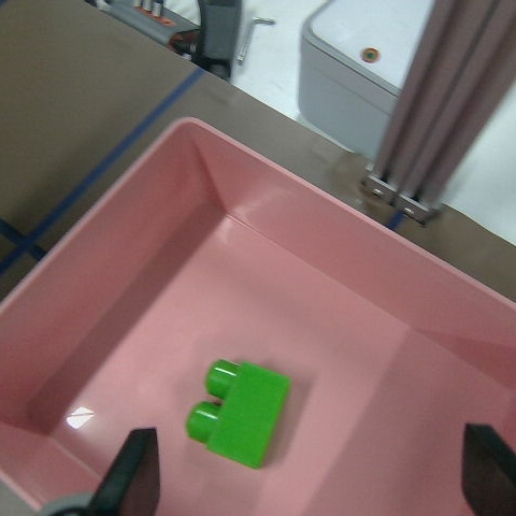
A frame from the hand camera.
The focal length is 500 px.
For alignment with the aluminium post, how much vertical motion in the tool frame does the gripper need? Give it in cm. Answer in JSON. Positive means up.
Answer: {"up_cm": 13.8}
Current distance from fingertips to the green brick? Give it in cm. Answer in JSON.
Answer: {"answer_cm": 18.7}
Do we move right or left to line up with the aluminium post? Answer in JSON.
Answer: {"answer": "right"}
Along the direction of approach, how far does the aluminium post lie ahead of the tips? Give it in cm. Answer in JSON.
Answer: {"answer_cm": 15.7}
